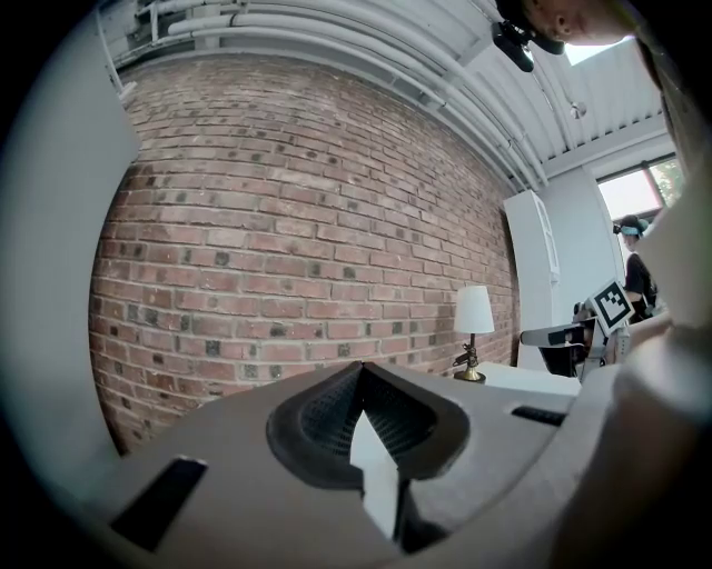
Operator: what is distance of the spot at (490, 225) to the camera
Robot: about 0.98 metres
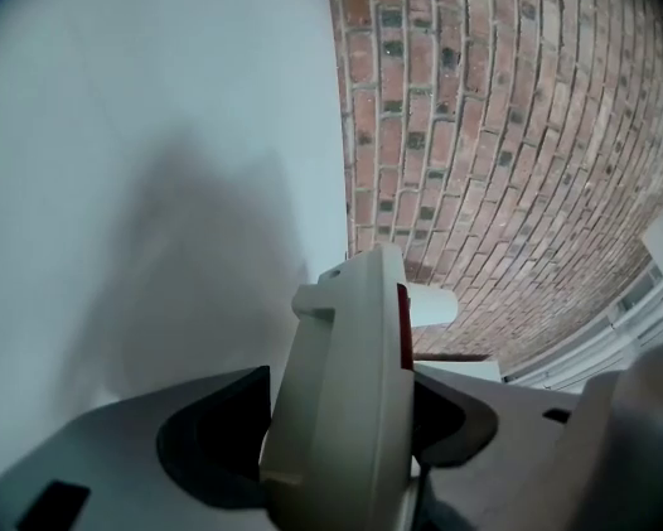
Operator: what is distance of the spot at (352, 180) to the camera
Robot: about 0.47 metres
